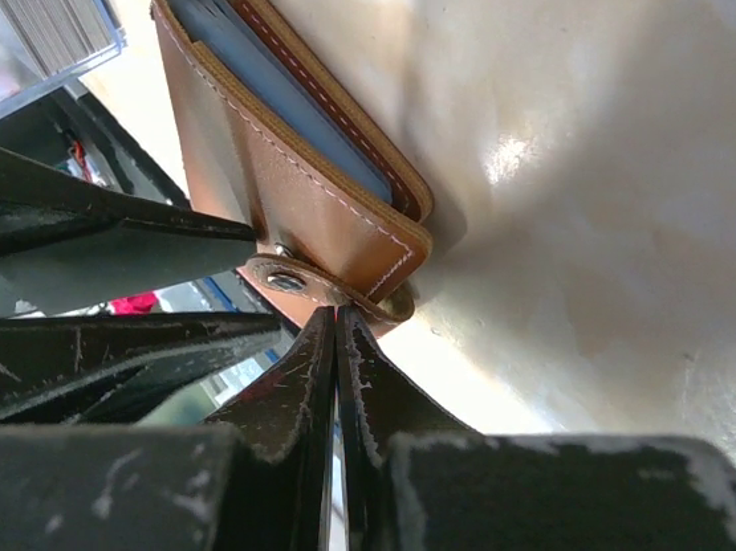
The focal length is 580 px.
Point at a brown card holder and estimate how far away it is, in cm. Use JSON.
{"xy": [342, 240], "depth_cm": 11.8}
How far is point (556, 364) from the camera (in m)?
0.106
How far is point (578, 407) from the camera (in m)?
0.108
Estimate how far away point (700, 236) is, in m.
0.065
